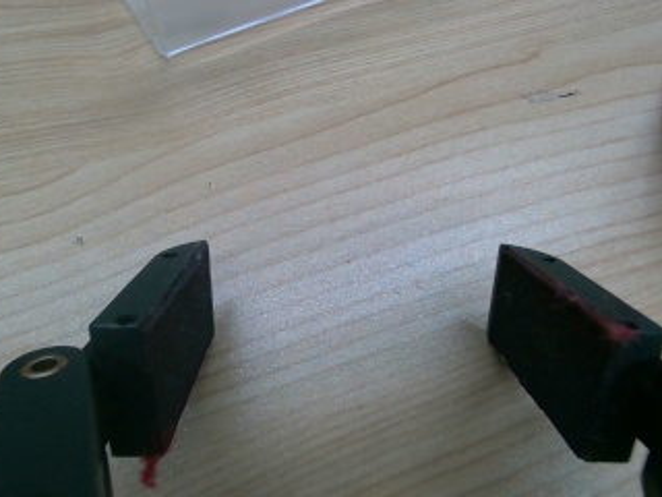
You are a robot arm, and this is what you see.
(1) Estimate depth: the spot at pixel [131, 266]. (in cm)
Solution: 15.1 centimeters
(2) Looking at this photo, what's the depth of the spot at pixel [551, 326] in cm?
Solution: 8.7 centimeters
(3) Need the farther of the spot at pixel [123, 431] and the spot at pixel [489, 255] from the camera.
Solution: The spot at pixel [489, 255]
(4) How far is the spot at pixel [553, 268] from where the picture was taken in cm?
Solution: 9.3 centimeters
